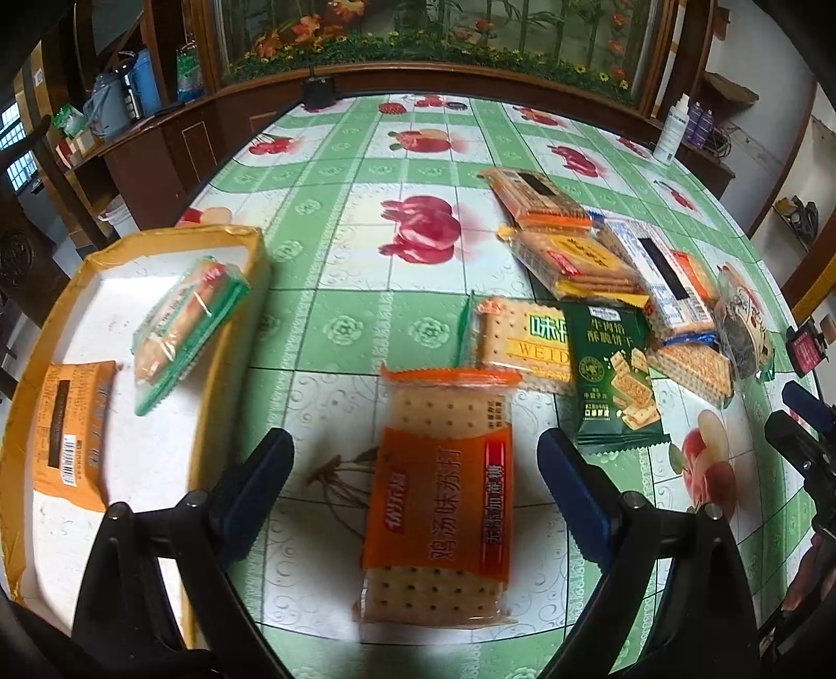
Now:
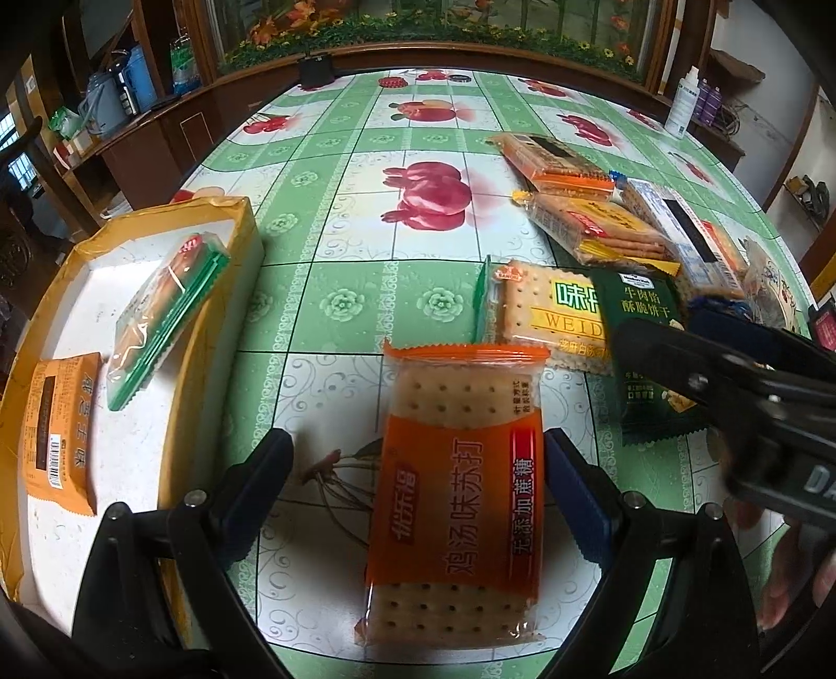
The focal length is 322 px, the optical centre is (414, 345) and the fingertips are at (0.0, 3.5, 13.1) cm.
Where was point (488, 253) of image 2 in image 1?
[473, 287]
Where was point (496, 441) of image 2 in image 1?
[472, 450]
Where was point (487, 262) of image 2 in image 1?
[471, 295]
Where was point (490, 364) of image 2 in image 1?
[470, 386]
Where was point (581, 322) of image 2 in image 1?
[551, 350]
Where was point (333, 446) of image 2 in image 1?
[335, 452]
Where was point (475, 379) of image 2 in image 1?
[457, 399]
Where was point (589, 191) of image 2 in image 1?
[568, 229]
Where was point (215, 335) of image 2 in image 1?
[232, 353]
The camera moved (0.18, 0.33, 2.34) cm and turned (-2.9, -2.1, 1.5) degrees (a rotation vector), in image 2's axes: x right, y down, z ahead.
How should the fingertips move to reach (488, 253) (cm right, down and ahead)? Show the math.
In image 1: (473, 287)
Lens distortion: too large to triangulate
Depth ≈ 17.4 cm
Right of the camera ≈ 4.2 cm
Down from the camera ≈ -5.2 cm
Offset = (right, down, depth) − fingertips = (4.2, -5.2, 17.4) − (0.0, 3.5, 13.1) = (4.2, -8.7, 4.3) cm
Between the fingers? no
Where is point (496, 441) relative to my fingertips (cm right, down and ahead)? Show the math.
In image 1: (472, 450)
Lens distortion: small
Corrected for the turn = (472, 450) rotated by (2.9, 2.1, -1.5) degrees = (486, 431)
Disparity in x = 486 − 496 = -10 px
Pixels from centre = 486 − 414 = 72 px
Depth = (focal length × move right − pixels from centre × move ahead) / disparity = (322 × 0.18 − 72 × 2.34) / (-10) = (57.96 − 168.48) / (-10) = -110.52 / (-10) = 11.1 cm
Right of the camera ≈ 2.9 cm
Down from the camera ≈ 3.5 cm
Offset = (right, down, depth) − fingertips = (2.9, 3.5, 11.1) − (0.0, 3.5, 13.1) = (2.9, 0.0, -2.0) cm
Between the fingers? maybe
